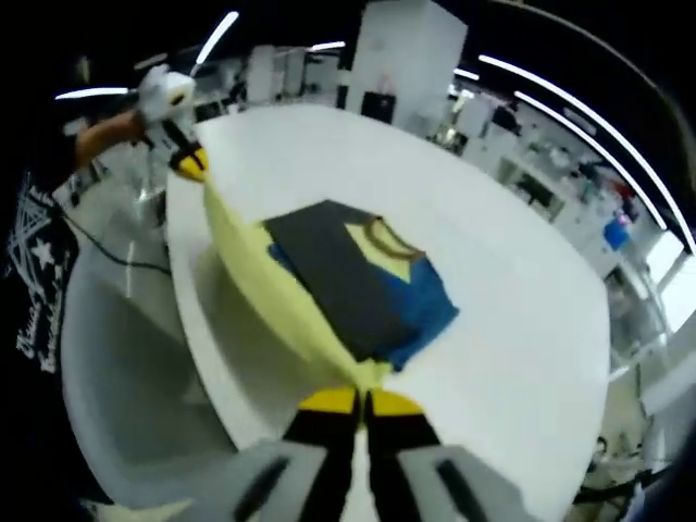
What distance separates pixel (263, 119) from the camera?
99.1 centimetres.
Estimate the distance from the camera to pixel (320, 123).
95.9 centimetres.
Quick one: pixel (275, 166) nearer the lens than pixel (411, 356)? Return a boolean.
False
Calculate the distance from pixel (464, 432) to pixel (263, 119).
153.7 centimetres.
